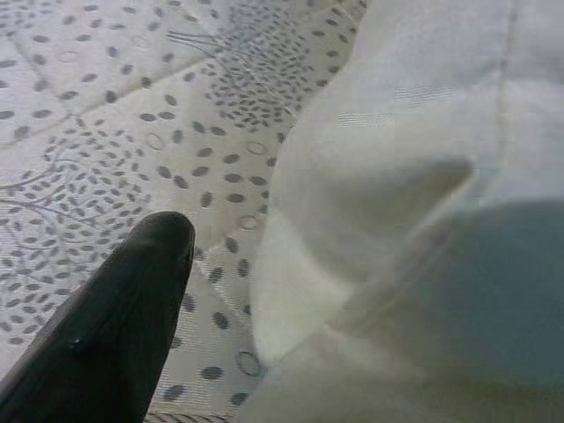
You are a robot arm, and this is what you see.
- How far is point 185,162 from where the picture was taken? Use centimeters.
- ~19.3 centimeters.
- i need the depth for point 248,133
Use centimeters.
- ~20.7 centimeters.
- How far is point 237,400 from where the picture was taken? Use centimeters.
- ~15.4 centimeters.
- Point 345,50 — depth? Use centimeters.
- ~24.8 centimeters.
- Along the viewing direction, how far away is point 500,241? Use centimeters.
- ~7.1 centimeters.
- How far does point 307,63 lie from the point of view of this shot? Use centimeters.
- ~23.7 centimeters.
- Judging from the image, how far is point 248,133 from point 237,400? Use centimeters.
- ~13.6 centimeters.
